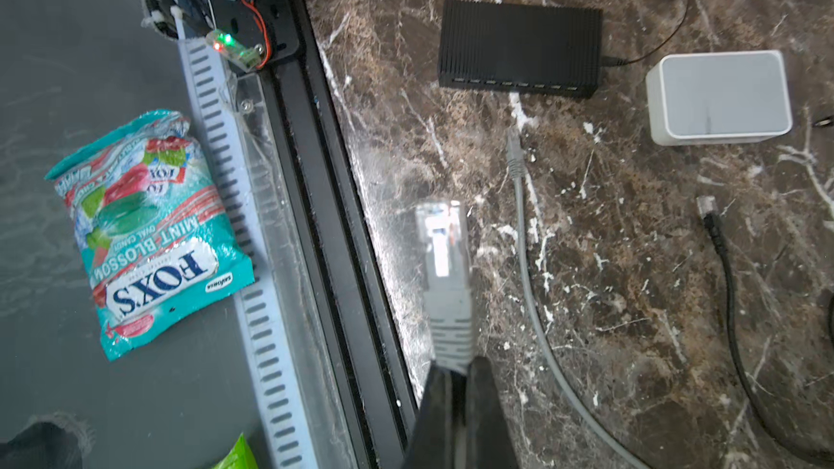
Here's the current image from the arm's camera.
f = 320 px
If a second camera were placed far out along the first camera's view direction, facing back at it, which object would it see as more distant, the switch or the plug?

the plug

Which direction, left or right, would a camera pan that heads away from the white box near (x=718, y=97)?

left

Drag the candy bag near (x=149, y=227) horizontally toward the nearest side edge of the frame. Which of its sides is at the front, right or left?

left

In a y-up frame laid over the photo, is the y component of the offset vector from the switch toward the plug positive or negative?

negative

